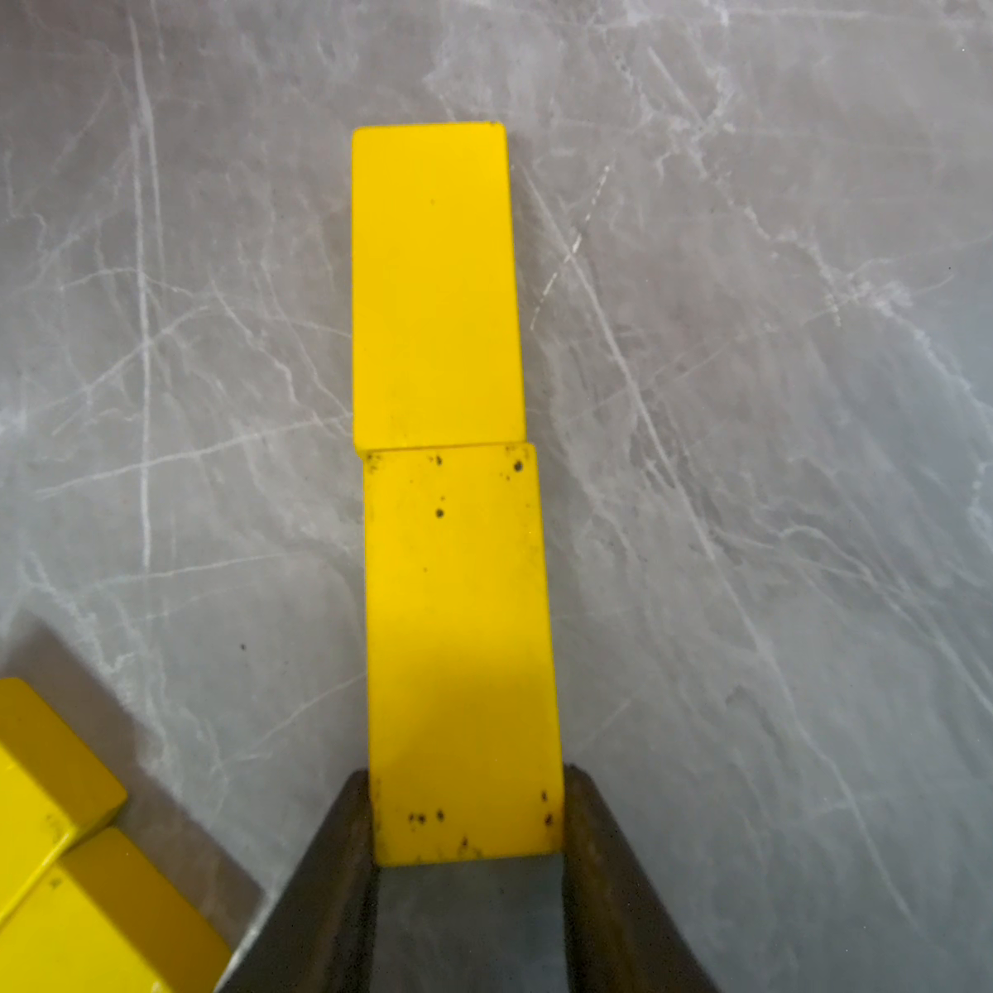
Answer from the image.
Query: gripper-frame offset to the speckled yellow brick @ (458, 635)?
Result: 0.003 meters to the left / 0.026 meters up / 0.009 meters forward
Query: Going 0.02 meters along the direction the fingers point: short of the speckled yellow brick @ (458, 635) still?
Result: nope
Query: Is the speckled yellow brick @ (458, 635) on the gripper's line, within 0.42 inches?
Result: nope
